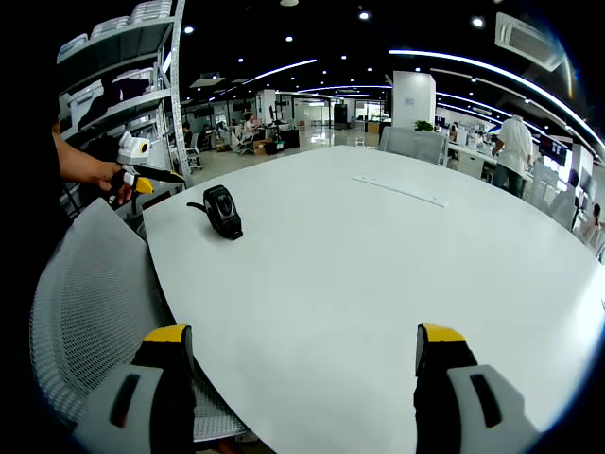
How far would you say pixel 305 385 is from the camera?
0.479 feet

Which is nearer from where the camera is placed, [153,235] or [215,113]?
[153,235]

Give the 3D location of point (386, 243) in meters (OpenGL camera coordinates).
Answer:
(0.137, -0.016, -0.323)

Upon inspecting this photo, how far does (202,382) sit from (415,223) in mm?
444

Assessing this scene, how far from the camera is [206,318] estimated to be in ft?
0.682

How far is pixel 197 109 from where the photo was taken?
4862 mm

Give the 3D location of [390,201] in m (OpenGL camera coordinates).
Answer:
(0.210, 0.080, -0.462)

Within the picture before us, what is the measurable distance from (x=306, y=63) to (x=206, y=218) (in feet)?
19.063

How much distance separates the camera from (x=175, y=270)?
280 millimetres

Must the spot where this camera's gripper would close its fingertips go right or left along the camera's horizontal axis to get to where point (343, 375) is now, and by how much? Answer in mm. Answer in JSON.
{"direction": "right", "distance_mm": 31}

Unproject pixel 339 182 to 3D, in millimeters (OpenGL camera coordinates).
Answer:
(102, 157, -586)

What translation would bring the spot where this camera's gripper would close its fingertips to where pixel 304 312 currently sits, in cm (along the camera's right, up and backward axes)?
(-0.6, -2.9, -9.4)

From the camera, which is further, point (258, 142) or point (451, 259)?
point (258, 142)

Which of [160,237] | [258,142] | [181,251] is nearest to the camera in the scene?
[181,251]

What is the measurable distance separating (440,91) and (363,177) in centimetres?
658.5

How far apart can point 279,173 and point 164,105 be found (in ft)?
4.295

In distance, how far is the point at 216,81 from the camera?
3.965 m

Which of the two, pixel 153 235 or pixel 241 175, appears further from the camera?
pixel 241 175

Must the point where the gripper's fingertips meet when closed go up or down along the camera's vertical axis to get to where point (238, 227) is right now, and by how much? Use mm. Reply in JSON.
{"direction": "up", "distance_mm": 74}

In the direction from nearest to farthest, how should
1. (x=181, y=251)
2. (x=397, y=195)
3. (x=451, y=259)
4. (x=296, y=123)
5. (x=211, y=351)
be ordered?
1. (x=211, y=351)
2. (x=451, y=259)
3. (x=181, y=251)
4. (x=397, y=195)
5. (x=296, y=123)

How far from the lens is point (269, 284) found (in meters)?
0.258

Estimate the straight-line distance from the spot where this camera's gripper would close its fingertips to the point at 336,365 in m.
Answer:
0.079

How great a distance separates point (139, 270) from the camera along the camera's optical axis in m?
0.263

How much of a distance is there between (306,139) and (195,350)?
536.8 centimetres

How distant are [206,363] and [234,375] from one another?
35 mm

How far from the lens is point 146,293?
232mm

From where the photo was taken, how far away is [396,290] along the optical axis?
23.6 centimetres
